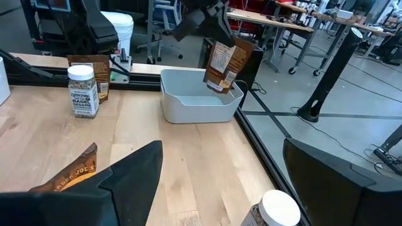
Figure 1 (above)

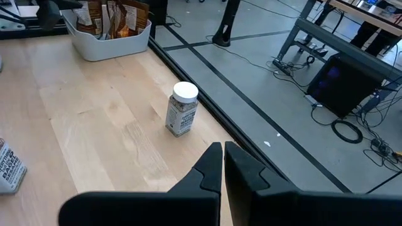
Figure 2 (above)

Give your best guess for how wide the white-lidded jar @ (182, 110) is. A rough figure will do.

5cm.

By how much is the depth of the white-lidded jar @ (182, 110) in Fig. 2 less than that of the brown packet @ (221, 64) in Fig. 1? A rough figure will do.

8cm.

